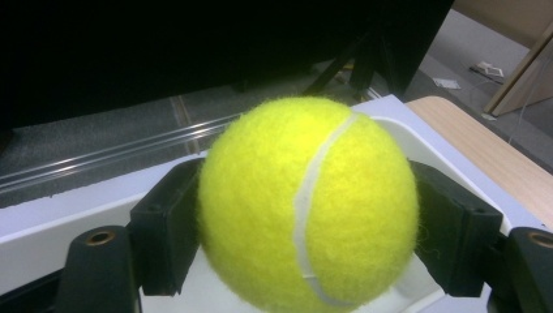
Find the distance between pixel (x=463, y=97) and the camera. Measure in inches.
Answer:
58.9 in
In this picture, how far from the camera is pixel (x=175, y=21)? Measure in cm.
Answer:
95.1 cm
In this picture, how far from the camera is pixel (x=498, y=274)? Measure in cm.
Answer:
6.4 cm
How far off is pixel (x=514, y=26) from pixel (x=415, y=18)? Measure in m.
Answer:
0.536 m
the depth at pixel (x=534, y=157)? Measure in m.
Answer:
1.245 m
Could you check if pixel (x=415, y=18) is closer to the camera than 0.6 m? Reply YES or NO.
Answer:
NO
